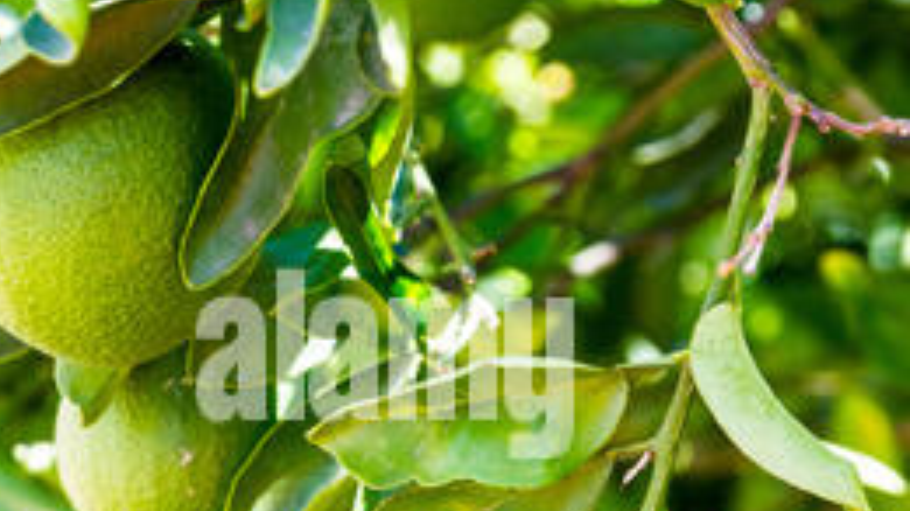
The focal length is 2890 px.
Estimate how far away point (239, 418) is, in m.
0.711
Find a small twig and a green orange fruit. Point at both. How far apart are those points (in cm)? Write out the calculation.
Small twig: at (768, 211), depth ≈ 63.5 cm
Green orange fruit: at (89, 218), depth ≈ 62.4 cm
Offset across the image ≈ 14.8 cm
Depth offset = 63.5 - 62.4 = 1.1 cm
Straight-line distance = √(offset across the image² + depth offset²) = √(14.8² + 1.1²) = 14.8 cm
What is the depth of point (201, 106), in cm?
64.0
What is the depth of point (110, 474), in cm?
70.5
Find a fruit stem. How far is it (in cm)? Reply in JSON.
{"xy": [684, 390], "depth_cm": 63.4}
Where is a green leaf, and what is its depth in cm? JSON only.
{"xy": [481, 425], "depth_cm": 61.8}
